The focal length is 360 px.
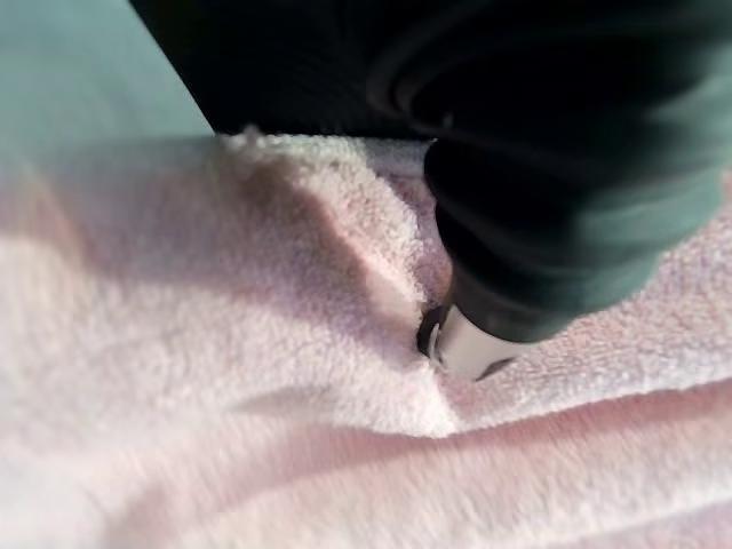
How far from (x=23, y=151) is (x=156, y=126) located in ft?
0.172

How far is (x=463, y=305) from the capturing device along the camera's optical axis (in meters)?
0.088

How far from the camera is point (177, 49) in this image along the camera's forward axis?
9.9 centimetres

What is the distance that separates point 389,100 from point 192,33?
0.066 metres

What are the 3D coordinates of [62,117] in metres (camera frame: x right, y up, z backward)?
(-0.120, 0.068, -0.137)

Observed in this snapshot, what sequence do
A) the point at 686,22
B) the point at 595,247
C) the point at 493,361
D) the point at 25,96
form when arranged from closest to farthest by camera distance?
1. the point at 686,22
2. the point at 595,247
3. the point at 493,361
4. the point at 25,96

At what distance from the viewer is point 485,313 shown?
0.082 meters

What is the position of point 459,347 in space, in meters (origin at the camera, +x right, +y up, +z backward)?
(0.022, -0.014, -0.094)

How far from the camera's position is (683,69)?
0.034 metres

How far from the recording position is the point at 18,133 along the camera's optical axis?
0.446 ft

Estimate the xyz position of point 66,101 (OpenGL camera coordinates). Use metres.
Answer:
(-0.117, 0.074, -0.136)

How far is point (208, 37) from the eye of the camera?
0.307 ft

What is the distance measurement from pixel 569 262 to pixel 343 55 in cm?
7.1

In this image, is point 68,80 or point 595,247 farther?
point 68,80

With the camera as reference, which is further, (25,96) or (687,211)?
(25,96)

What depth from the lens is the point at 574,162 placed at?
0.149 feet

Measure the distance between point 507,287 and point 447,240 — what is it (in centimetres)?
1.7

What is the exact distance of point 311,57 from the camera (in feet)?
0.291

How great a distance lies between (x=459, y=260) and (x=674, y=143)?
40mm

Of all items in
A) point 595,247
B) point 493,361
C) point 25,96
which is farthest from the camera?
point 25,96

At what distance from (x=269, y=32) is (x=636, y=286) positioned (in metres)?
0.098

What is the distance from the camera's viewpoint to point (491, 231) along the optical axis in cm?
6.2

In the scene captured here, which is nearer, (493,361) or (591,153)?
(591,153)
